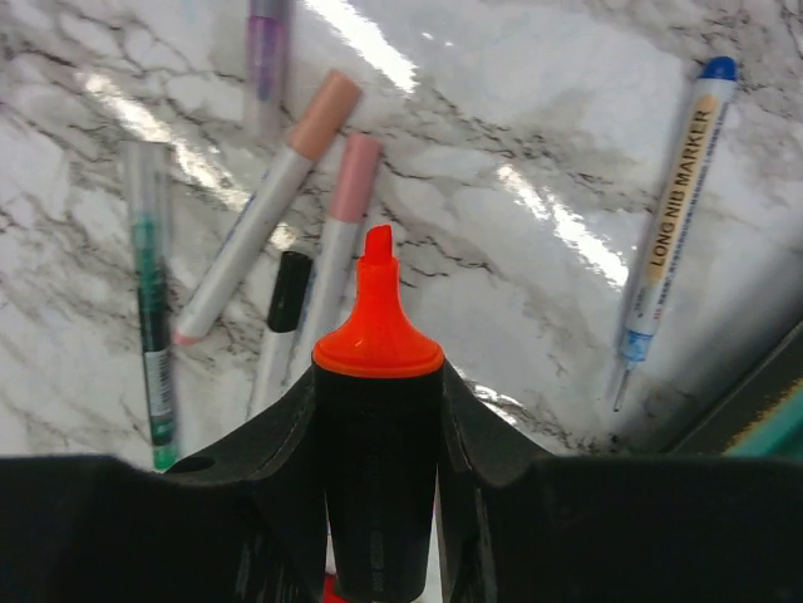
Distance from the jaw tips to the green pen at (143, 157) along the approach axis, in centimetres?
8 cm ahead.
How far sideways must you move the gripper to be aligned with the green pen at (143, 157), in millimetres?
About 91 mm left.
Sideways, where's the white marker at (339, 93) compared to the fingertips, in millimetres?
Estimate: 16 mm left.
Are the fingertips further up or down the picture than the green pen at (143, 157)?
In the picture, the fingertips appear further down.
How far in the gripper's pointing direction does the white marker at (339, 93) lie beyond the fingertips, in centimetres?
About 8 cm along the axis.
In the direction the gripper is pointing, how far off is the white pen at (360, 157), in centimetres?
It's 7 cm.
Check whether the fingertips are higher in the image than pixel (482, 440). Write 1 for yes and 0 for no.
1.
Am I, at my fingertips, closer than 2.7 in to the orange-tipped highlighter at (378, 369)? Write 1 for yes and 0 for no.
1
